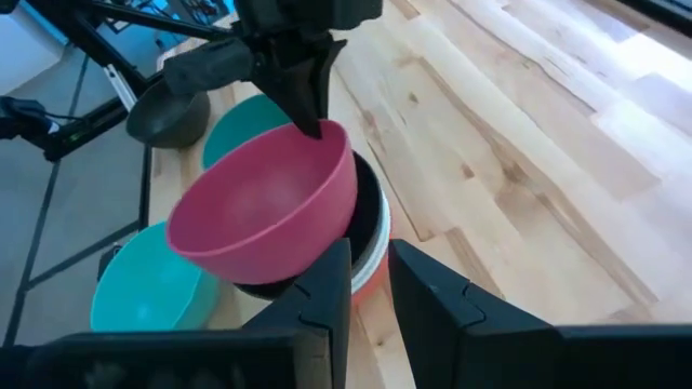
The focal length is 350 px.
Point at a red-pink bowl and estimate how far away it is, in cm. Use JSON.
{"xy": [261, 215], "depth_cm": 30.3}
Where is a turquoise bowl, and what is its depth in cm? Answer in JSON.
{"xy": [157, 293], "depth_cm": 43.7}
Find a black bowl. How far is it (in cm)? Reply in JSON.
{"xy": [152, 118], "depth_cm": 62.0}
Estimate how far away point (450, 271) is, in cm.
8.2
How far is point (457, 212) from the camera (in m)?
0.375
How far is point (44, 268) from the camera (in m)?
1.926
